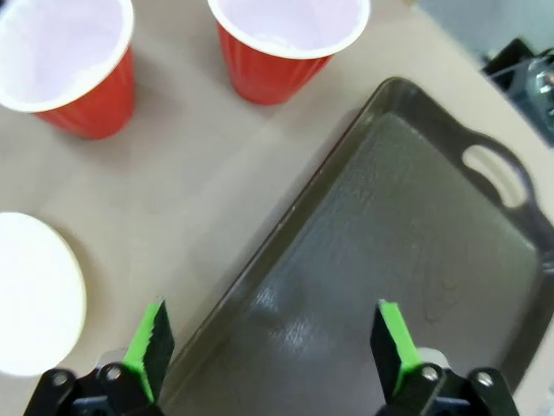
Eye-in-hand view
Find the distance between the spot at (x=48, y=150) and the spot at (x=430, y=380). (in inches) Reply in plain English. The estimated distance from the spot at (x=430, y=380) to the spot at (x=48, y=150) is 11.7 in.
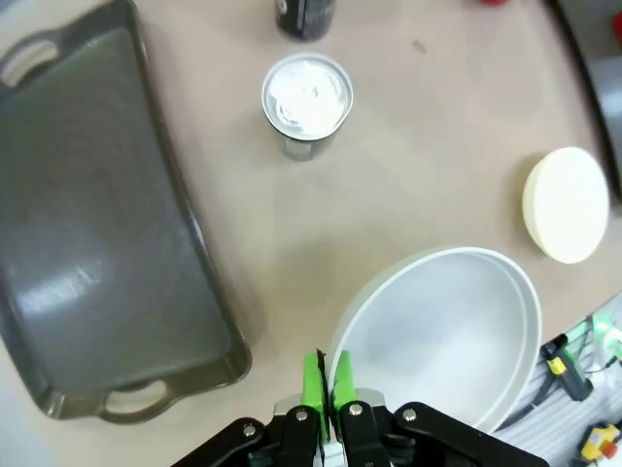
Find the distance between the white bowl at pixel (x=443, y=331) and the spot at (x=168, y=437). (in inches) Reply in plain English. The estimated distance from the spot at (x=168, y=437) to the white bowl at pixel (x=443, y=331) is 12.0 in.
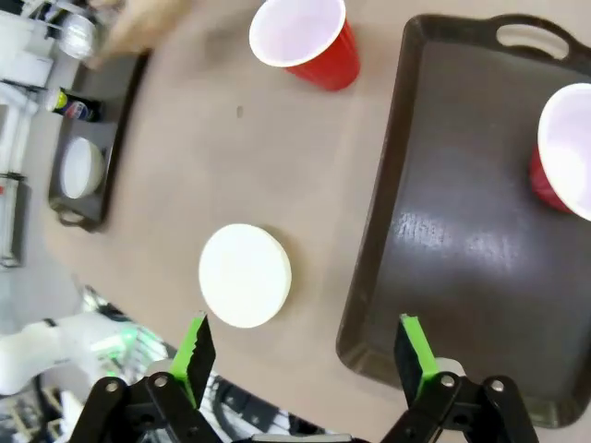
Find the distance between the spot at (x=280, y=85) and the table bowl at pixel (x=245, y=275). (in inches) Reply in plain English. The estimated distance from the table bowl at pixel (x=245, y=275) to the spot at (x=280, y=85) is 9.2 in.
